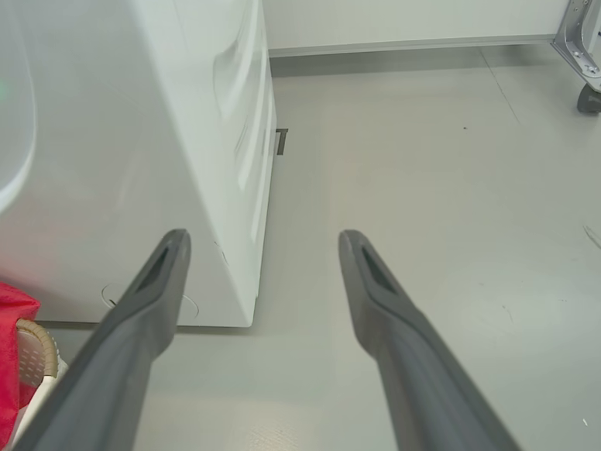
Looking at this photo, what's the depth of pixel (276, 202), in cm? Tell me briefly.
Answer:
The estimated depth of pixel (276, 202) from the camera is 60.1 cm.
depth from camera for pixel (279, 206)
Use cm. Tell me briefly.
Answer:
Pixel (279, 206) has a depth from the camera of 59.7 cm.
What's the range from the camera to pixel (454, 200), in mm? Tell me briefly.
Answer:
The camera sees pixel (454, 200) at a depth of 598 mm.
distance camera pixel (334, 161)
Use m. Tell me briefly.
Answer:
Seen from the camera, pixel (334, 161) lies at a depth of 0.661 m.
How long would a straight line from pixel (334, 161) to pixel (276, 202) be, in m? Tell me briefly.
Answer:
From pixel (334, 161) to pixel (276, 202) it is 0.135 m.
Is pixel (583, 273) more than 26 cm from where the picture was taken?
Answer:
yes
